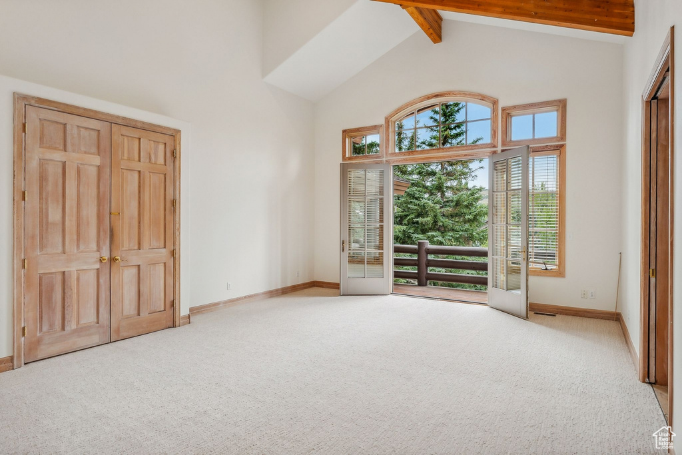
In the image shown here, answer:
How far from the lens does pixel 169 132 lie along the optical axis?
4496 millimetres

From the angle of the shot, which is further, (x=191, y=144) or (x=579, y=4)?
(x=191, y=144)

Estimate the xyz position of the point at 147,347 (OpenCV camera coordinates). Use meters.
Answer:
(-1.88, 1.17, 3.84)

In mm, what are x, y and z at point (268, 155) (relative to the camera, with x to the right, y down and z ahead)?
(-1168, -1163, 6383)

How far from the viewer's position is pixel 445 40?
20.3ft

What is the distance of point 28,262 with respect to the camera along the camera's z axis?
11.1 feet

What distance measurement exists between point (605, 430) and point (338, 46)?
225 inches

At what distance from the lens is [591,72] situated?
5121mm

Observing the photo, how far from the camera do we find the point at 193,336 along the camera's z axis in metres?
4.21

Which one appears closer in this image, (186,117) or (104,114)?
(104,114)

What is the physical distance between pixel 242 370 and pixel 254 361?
0.67 feet

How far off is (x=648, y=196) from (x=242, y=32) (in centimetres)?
545

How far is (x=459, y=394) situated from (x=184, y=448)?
181cm

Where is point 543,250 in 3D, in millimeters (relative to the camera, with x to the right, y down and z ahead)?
(2817, 325, 5504)

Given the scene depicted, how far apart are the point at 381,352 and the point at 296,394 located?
3.79ft

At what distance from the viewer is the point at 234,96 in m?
5.75

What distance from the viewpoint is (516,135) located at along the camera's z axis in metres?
5.69

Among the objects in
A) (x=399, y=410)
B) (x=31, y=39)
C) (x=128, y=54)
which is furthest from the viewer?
(x=128, y=54)

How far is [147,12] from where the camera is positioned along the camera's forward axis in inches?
180

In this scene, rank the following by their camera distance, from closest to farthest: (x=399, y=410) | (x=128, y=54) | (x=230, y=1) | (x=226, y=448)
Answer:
(x=226, y=448), (x=399, y=410), (x=128, y=54), (x=230, y=1)

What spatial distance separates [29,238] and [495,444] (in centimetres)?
389

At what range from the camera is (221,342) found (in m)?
4.02

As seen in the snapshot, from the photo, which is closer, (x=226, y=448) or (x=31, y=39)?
(x=226, y=448)
